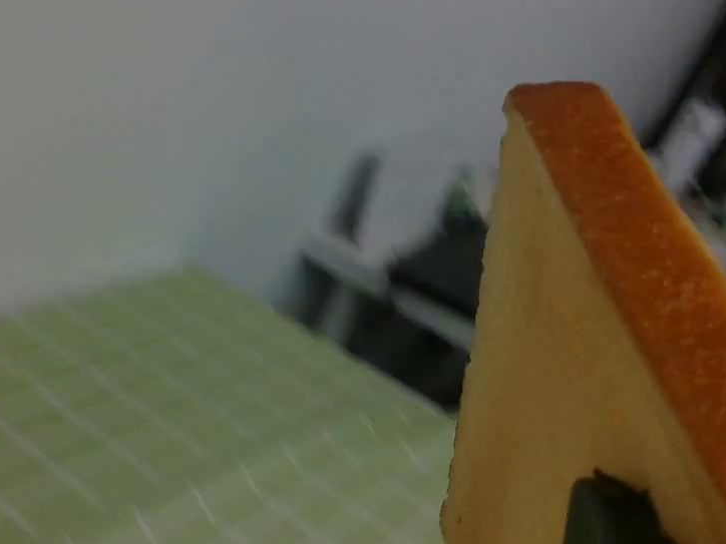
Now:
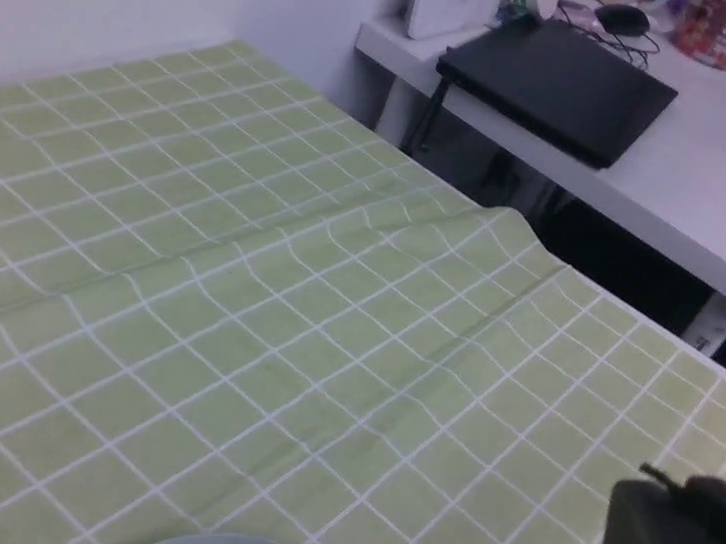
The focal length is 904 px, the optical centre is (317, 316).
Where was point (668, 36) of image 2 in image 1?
hidden
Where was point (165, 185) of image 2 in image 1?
[127, 426]
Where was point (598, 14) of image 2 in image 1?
hidden
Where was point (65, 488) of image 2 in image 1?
out of view
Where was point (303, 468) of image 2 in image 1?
out of view
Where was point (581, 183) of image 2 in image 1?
hidden
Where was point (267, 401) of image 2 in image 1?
out of view
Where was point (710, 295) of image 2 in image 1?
hidden
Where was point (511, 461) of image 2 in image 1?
out of view
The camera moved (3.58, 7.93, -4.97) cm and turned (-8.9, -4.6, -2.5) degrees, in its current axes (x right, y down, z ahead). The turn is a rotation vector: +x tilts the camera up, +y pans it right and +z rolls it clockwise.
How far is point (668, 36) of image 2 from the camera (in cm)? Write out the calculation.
In image 1: hidden, so can't triangulate
Depth ≈ 153.8 cm
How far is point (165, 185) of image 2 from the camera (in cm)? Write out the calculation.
In image 1: (127, 426)
Lens distortion: small
Without the rotation = (127, 426) rotated by (8.9, 4.6, 2.5) degrees = (201, 278)
Parallax in y = 278 - 185 = 93 px
Pixels from centre = 278 - 316 = -38 px
Depth = (focal length × move down - pixels from centre × move ahead) / parallax = (904 × 7.93 - (-38) × (-4.97)) / 93 = (7168.72 - 188.86) / 93 = 6979.86 / 93 = 75.1 cm
